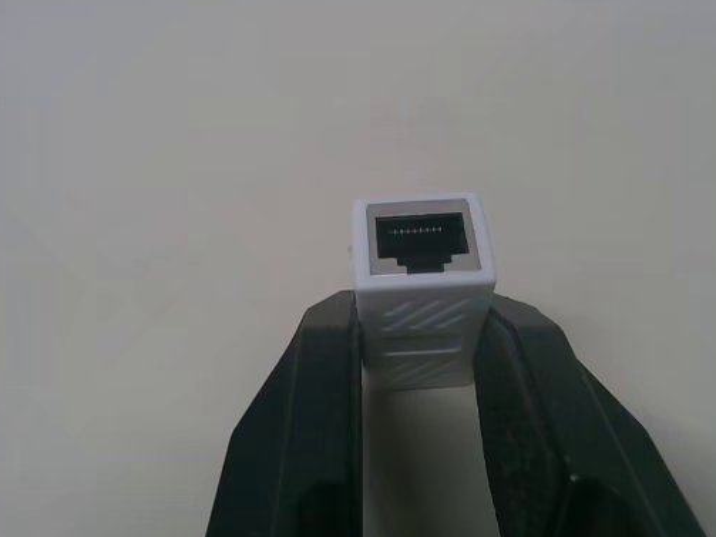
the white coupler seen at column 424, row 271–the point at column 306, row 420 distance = 2.9 centimeters
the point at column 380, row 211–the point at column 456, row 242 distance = 1.3 centimeters
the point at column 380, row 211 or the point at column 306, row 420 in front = the point at column 306, row 420
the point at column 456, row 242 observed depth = 8.3 centimeters
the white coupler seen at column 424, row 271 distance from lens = 8.1 centimeters
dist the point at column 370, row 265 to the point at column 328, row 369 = 1.8 centimeters
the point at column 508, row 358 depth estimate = 7.5 centimeters
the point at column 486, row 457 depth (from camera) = 8.4 centimeters
